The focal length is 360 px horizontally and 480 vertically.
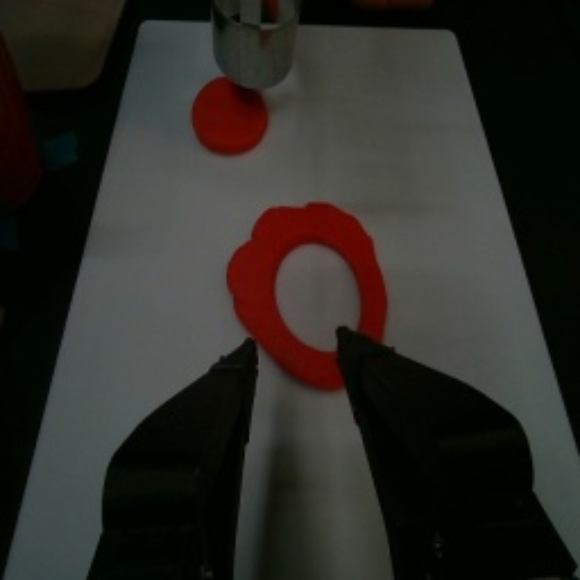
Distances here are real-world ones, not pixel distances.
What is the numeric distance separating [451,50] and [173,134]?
0.242 meters

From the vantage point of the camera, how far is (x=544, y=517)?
0.225 ft

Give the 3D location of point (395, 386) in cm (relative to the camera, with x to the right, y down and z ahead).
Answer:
(2.7, 1.8, 9.4)

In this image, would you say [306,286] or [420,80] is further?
[420,80]

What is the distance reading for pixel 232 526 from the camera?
0.102 meters

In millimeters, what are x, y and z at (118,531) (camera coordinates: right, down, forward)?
(-34, 35, 69)

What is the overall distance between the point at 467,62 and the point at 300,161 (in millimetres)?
175

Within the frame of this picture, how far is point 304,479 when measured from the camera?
17.1 cm

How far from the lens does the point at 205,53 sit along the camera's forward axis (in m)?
0.289

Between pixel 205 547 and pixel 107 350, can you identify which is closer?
pixel 205 547

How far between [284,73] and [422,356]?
16.6 centimetres

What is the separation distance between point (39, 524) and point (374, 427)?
155mm

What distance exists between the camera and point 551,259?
227mm

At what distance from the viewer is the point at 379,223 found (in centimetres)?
23.1

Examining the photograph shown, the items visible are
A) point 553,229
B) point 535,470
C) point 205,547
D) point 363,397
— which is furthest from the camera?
point 553,229

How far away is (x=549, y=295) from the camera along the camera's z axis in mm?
217

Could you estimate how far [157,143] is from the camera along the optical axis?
25.0 centimetres

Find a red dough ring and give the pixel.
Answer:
[316,297]
